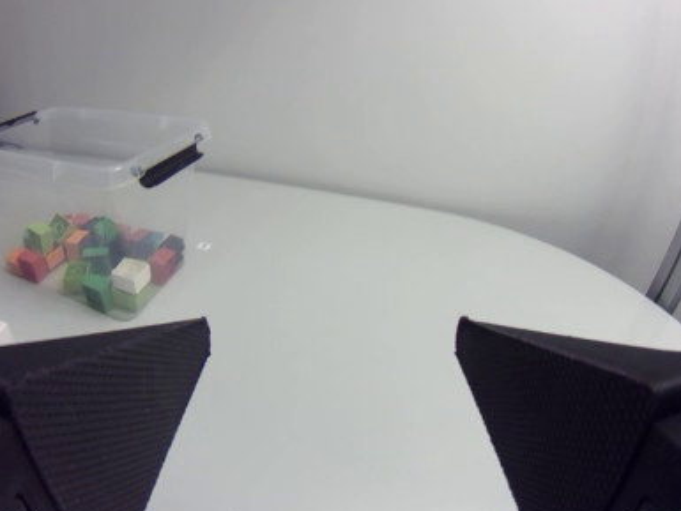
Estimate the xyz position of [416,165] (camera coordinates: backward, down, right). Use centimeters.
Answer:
(-73.2, -16.8, 14.3)

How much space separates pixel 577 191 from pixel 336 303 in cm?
57.6

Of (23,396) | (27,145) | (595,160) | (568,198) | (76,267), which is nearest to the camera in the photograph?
(23,396)

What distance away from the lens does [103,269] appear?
1.124 ft

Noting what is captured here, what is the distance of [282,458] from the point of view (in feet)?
0.937

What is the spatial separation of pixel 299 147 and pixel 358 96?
0.147 metres

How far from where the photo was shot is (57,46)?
0.655 metres

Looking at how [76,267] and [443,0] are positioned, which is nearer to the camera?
[76,267]

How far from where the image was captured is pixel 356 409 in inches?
13.39

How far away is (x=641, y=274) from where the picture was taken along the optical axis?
0.792 m

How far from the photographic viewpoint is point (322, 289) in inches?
19.27

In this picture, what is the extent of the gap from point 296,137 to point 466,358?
679 mm

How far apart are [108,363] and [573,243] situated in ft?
2.947

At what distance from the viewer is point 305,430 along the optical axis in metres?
0.313

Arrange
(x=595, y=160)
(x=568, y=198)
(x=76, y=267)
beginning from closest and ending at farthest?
1. (x=76, y=267)
2. (x=595, y=160)
3. (x=568, y=198)

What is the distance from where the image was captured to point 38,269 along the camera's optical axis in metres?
0.377

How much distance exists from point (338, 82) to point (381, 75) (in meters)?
0.077

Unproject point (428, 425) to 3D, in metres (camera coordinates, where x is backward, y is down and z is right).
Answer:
(-0.331, 0.152, 0.078)

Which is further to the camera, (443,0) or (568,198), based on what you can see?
(568,198)

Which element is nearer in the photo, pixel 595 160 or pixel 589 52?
pixel 589 52

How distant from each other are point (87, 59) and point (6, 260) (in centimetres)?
53.0

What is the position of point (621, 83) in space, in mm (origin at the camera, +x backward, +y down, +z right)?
(-590, -322, 551)

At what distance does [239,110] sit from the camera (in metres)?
0.710
